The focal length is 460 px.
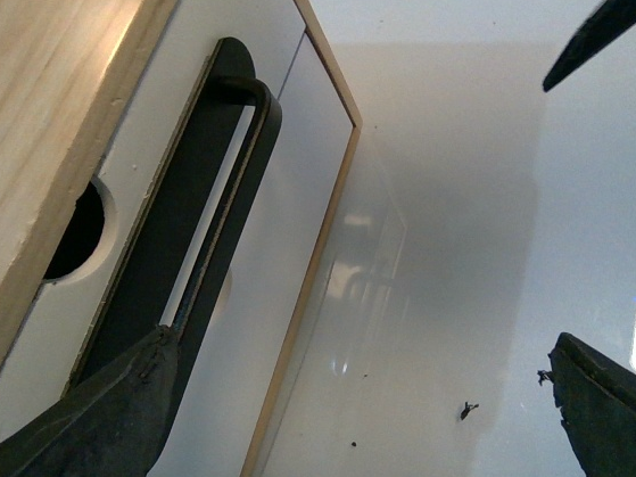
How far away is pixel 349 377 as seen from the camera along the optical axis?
31.2 cm

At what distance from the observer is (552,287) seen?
0.287m

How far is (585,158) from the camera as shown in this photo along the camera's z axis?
312 mm

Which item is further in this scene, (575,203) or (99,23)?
(575,203)

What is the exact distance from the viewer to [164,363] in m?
0.092

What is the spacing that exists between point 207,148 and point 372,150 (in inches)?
8.22

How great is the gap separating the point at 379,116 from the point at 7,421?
331mm

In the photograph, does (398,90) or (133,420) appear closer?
(133,420)

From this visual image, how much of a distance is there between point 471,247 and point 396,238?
54 mm

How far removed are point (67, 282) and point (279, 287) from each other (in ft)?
0.526

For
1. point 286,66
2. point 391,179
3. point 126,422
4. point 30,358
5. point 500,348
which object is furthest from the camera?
point 391,179

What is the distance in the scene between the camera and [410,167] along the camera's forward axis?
1.173 feet

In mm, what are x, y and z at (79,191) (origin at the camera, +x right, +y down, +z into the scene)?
(-80, -16, 151)

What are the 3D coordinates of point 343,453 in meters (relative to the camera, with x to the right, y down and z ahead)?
(0.017, 0.141, 0.294)

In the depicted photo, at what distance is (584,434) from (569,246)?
23.5 cm

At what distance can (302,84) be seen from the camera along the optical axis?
0.280 metres

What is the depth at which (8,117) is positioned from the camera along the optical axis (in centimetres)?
16.5

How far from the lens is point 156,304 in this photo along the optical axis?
18.1 cm

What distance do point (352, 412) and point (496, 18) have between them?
1.115ft

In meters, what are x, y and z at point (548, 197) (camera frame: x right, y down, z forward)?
(0.159, -0.028, 0.310)

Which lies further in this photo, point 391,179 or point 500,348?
point 391,179

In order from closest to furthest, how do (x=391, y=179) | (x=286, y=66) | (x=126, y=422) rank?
(x=126, y=422) → (x=286, y=66) → (x=391, y=179)

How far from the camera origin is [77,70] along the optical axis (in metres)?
0.160
